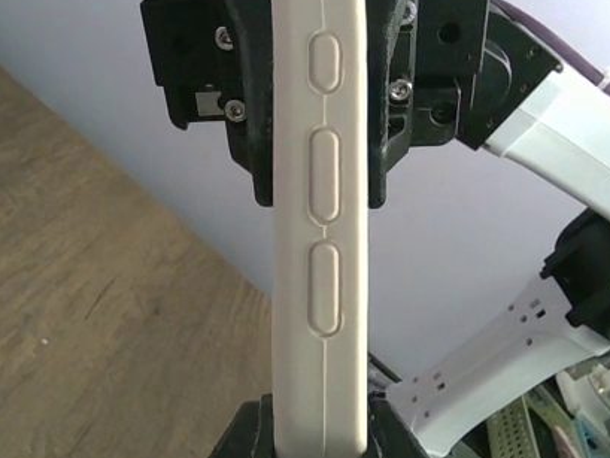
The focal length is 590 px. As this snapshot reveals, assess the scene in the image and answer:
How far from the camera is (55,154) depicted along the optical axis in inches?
26.09

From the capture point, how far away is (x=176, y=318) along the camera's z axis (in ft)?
2.090

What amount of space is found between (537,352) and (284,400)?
41.0cm

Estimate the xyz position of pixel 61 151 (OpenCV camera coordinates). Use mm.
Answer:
(-281, -90, 675)

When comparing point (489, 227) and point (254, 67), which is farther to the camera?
point (489, 227)

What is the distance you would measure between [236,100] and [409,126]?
0.171 ft

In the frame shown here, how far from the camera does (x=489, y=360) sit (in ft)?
1.528

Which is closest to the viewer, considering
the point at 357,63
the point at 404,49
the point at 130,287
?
the point at 357,63

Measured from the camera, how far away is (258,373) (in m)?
0.678

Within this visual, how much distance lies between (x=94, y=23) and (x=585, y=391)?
1349mm

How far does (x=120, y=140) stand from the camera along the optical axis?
2.560 feet

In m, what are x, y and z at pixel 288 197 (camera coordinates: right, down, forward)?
(-0.002, -0.004, 0.076)

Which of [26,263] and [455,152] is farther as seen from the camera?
[455,152]

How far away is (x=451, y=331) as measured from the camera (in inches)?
34.33

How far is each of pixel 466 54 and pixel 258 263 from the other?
680mm

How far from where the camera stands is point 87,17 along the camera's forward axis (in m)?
0.715

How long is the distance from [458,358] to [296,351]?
0.443m

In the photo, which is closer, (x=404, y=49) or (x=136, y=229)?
(x=404, y=49)

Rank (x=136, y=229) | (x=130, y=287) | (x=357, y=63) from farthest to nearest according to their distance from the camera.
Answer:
1. (x=136, y=229)
2. (x=130, y=287)
3. (x=357, y=63)

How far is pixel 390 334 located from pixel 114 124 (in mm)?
496

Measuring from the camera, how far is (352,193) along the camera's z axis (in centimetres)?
7.5

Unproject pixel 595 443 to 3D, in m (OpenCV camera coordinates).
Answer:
(0.615, 0.454, 1.221)

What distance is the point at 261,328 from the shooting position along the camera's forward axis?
74.0 cm
